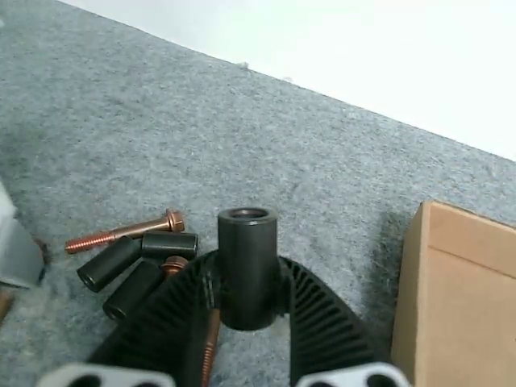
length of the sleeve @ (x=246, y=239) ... 4 cm
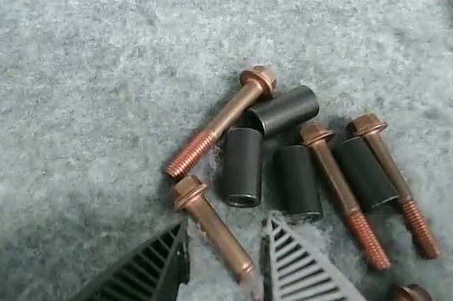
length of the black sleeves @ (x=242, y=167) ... 4 cm
